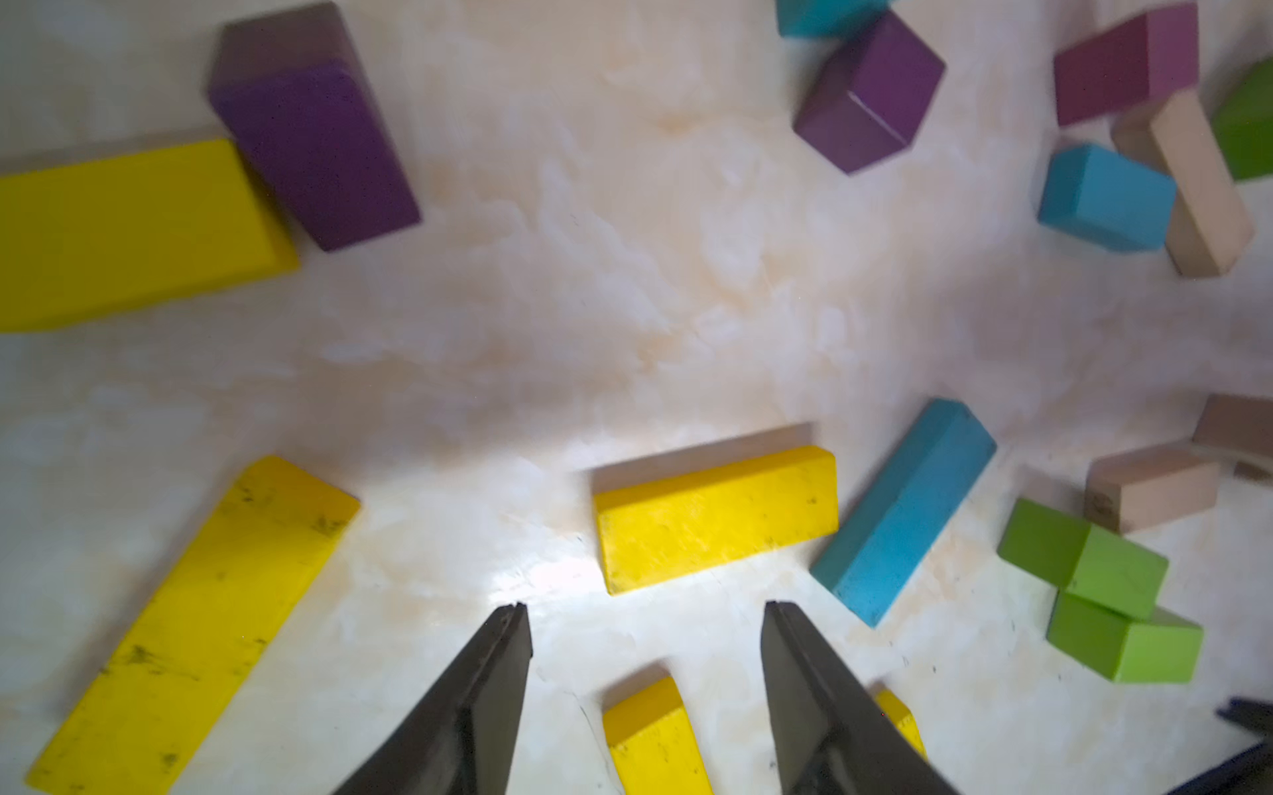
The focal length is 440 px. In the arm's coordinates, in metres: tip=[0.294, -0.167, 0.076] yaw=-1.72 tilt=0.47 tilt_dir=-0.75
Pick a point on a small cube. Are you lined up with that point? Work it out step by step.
Small cube: at (872, 92)
Spot straight below the gripper: (598, 532)
Error right in the picture ≈ 0.085 m
Error up in the picture ≈ 0.129 m
Picture right, in the arm's axes = (cos(yaw), sin(yaw)) = (cos(-1.72), sin(-1.72)) = (-0.149, -0.989)
Picture up, in the arm's axes = (-sin(yaw), cos(yaw)) = (0.989, -0.149)
Move = error right * picture right + error up * picture up = 0.085 * (-0.149, -0.989) + 0.129 * (0.989, -0.149) = (0.115, -0.103) m
New position = tip + move = (0.294, -0.167) + (0.115, -0.103) = (0.409, -0.270) m
Distance to move = sqrt(0.115^2 + (-0.103)^2) = 0.154 m
Lined up (within 0.02 m)? 0.154 >= 0.02, so no
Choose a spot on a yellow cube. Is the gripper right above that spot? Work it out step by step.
Yellow cube: at (121, 233)
Spot straight below the gripper: (598, 532)
Error right in the picture ≈ -0.112 m
Error up in the picture ≈ 0.082 m
Picture right, in the arm's axes = (cos(yaw), sin(yaw)) = (cos(-1.72), sin(-1.72)) = (-0.149, -0.989)
Picture up, in the arm's axes = (-sin(yaw), cos(yaw)) = (0.989, -0.149)
Move = error right * picture right + error up * picture up = -0.112 * (-0.149, -0.989) + 0.082 * (0.989, -0.149) = (0.098, 0.099) m
New position = tip + move = (0.294, -0.167) + (0.098, 0.099) = (0.392, -0.068) m
Distance to move = sqrt(0.098^2 + 0.099^2) = 0.139 m
Lined up (within 0.02 m)? 0.139 >= 0.02, so no
